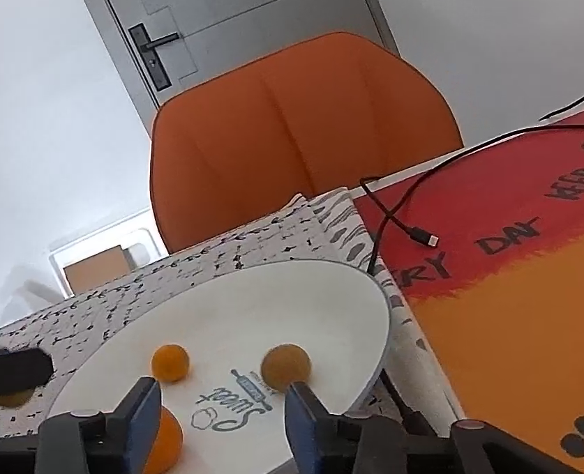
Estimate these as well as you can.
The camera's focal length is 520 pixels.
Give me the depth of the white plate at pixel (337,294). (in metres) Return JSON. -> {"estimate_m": 0.30}
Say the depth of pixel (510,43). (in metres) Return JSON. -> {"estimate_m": 0.95}
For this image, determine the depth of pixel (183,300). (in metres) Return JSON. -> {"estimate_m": 0.35}
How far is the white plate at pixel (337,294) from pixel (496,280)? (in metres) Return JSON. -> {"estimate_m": 0.10}
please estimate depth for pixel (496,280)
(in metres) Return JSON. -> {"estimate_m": 0.31}
